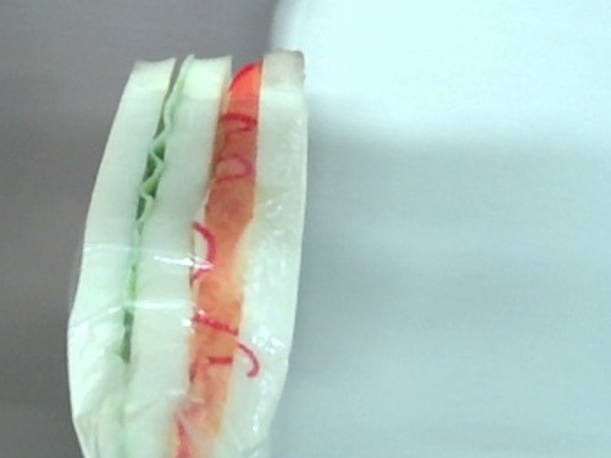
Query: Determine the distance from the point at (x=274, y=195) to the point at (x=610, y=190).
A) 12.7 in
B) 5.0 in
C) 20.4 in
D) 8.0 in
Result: D
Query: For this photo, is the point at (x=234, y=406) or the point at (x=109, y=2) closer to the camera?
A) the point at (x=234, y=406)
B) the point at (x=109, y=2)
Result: A
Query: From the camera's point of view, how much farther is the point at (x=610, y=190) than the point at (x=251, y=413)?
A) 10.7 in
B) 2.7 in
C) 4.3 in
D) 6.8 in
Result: D
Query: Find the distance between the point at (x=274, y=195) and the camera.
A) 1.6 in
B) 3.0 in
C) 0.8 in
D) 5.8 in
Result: D
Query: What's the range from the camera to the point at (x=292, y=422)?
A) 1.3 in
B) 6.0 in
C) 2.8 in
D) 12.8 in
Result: D
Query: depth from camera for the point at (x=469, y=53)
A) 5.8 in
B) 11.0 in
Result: B
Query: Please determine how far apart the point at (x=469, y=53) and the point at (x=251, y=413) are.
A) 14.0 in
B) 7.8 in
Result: B
